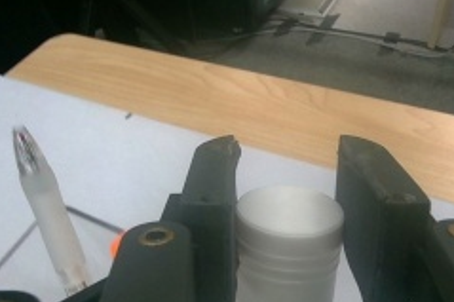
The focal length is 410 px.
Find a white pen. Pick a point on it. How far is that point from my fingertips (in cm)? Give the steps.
Where the fingertips would meet: at (290, 198), depth ≈ 11.2 cm
White pen: at (38, 179), depth ≈ 14.4 cm
Ahead = object depth − fingertip depth = 14.4 − 11.2 = 3.2 cm
Right of the fingertips ≈ -8.6 cm
Down from the fingertips ≈ -0.5 cm
Total distance = √(ahead² + right² + down²) = √(3.2² + (-8.6)² + (-0.5)²) = 9.2 cm
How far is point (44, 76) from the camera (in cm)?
42.6
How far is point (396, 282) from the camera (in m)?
0.079
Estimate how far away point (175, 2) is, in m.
1.288
